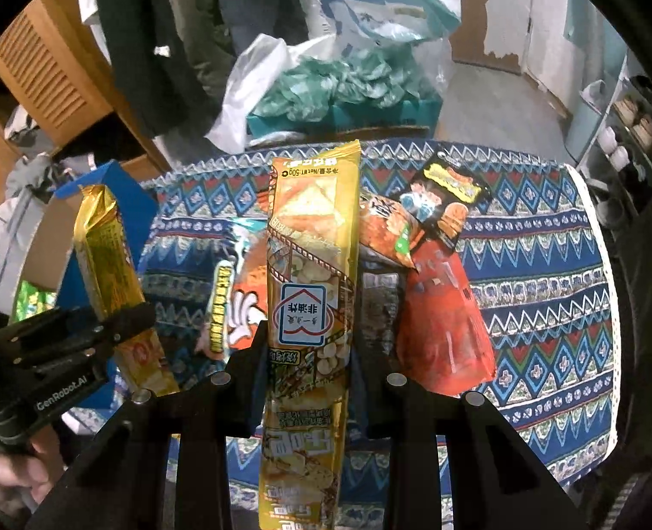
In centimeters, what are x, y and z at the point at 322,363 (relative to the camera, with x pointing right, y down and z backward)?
(-0.1, 3.8, -9.8)

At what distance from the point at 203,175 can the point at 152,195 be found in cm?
10.2

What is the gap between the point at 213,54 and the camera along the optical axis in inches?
13.27

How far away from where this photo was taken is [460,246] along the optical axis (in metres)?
0.260

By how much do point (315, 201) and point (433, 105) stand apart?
416mm

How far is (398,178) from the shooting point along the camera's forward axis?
28.9 cm

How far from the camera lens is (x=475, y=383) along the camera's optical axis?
191 mm

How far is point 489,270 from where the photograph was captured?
0.799 ft

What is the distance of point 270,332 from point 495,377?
0.732 ft

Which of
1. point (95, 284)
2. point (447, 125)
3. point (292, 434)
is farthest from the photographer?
point (447, 125)

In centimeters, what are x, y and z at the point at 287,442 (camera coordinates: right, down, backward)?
(-1.5, 7.5, -9.3)

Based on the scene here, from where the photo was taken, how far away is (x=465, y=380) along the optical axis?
0.628 ft

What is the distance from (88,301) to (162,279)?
0.099 m

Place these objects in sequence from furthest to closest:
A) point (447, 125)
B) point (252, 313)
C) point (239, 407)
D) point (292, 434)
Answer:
point (447, 125)
point (252, 313)
point (292, 434)
point (239, 407)

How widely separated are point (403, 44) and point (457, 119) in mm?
759

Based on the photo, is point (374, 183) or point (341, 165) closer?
point (341, 165)

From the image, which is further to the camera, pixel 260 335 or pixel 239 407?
pixel 260 335

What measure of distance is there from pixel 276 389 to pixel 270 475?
4.4 centimetres

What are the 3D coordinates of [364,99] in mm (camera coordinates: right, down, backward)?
(63, -251, -347)

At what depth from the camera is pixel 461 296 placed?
221mm

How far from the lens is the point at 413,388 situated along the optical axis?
7.4 cm

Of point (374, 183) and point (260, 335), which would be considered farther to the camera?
point (374, 183)

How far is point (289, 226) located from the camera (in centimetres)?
10.7
